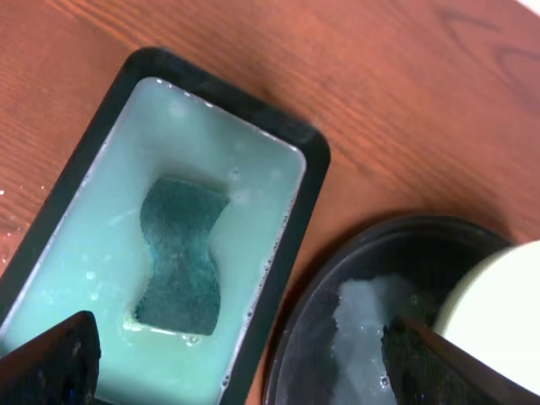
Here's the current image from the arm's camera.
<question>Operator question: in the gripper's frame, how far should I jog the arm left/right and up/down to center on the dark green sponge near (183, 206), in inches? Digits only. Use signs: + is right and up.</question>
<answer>-1.8, -2.2</answer>
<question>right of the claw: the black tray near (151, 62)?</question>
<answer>No.</answer>
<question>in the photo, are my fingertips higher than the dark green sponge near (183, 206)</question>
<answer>No.</answer>
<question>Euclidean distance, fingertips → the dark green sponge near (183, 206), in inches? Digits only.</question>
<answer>7.8</answer>
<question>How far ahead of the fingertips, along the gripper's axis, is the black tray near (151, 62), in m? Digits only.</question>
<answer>0.258</answer>
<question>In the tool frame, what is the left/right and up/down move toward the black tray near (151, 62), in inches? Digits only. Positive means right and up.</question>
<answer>-3.0, 1.7</answer>
